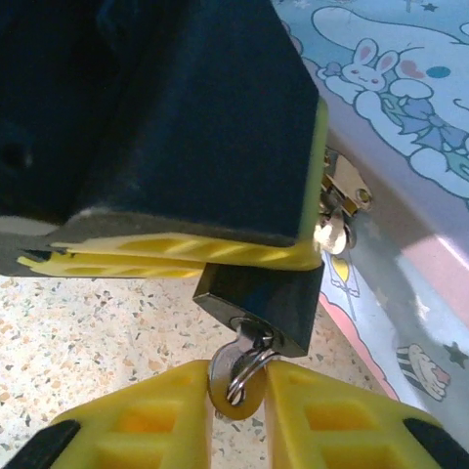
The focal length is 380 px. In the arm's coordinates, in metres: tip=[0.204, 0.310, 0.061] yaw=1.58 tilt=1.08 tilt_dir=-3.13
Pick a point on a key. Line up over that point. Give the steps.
Key: pixel (245, 351)
Where the gripper would land: (238, 380)
Offset right in the picture ≈ 0.002 m
Offset up in the picture ≈ 0.005 m
Picture right, in the arm's axes = (cos(yaw), sin(yaw)) = (cos(1.58), sin(1.58)) = (-0.009, 1.000)
Picture up, in the arm's axes = (-sin(yaw), cos(yaw)) = (-1.000, -0.009)
Move = offset right × picture right + offset up × picture up = 0.002 × (-0.009, 1.000) + 0.005 × (-1.000, -0.009) = (-0.005, 0.002) m
New position = tip + move = (0.204, 0.310) + (-0.005, 0.002) = (0.199, 0.312) m
Length of the move = √((-0.005)² + 0.002²) = 0.005 m
Lined up before the move (within 0.02 m)? 0.005 < 0.02, so yes
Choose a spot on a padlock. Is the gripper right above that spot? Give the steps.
Padlock: pixel (261, 298)
Where the gripper would land: (238, 380)
Offset right in the picture ≈ 0.006 m
Offset up in the picture ≈ 0.013 m
Picture right, in the arm's axes = (cos(yaw), sin(yaw)) = (cos(1.58), sin(1.58)) = (-0.009, 1.000)
Picture up, in the arm's axes = (-sin(yaw), cos(yaw)) = (-1.000, -0.009)
Move = offset right × picture right + offset up × picture up = 0.006 × (-0.009, 1.000) + 0.013 × (-1.000, -0.009) = (-0.013, 0.006) m
New position = tip + move = (0.204, 0.310) + (-0.013, 0.006) = (0.191, 0.316) m
Length of the move = √((-0.013)² + 0.006²) = 0.014 m
Lined up (within 0.02 m)? 0.014 < 0.02, so yes
